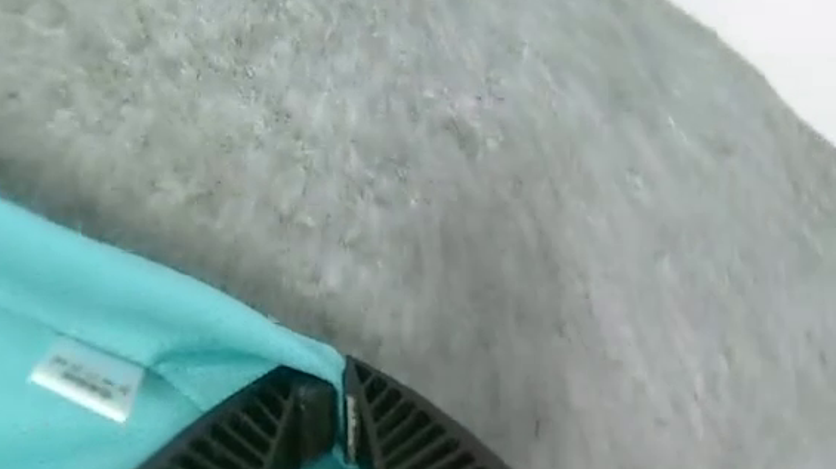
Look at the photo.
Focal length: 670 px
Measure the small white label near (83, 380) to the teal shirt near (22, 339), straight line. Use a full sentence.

distance from the small white label to the teal shirt is roughly 1.3 centimetres

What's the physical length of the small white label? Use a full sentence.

Physically, the small white label is about 1.7 centimetres in length.

